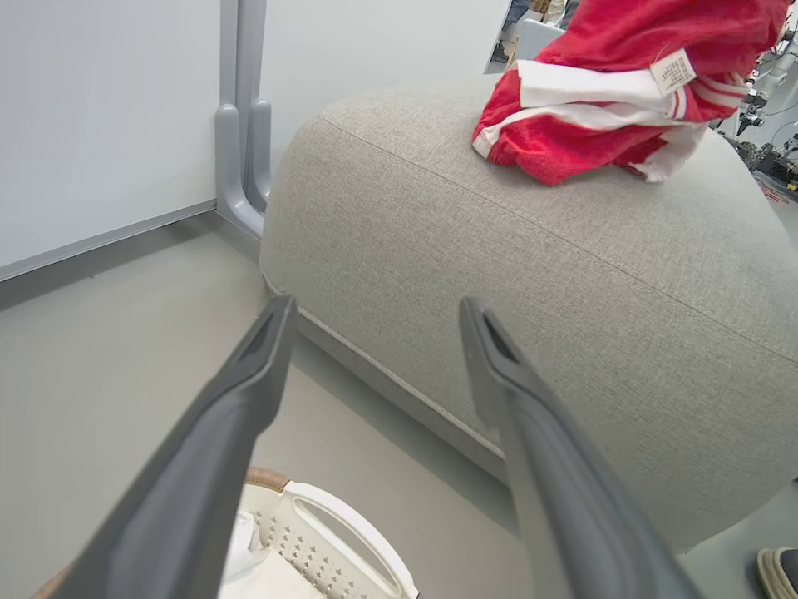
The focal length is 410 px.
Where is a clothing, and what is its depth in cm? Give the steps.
Location: (607, 99)
Edge pixels: (491, 93), (746, 93)
Span in pixels = 746 - 491 = 255 px
Real span ~ 20.0 cm
Depth = focal length * real span / span in pixels = 410 * 20.0 / 255 = 32.2 cm
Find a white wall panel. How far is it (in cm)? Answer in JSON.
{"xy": [1, 150], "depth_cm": 40.9}
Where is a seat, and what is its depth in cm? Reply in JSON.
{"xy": [540, 274], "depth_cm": 31.8}
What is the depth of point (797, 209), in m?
2.319
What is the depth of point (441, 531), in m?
0.436
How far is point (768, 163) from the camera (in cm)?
260.7
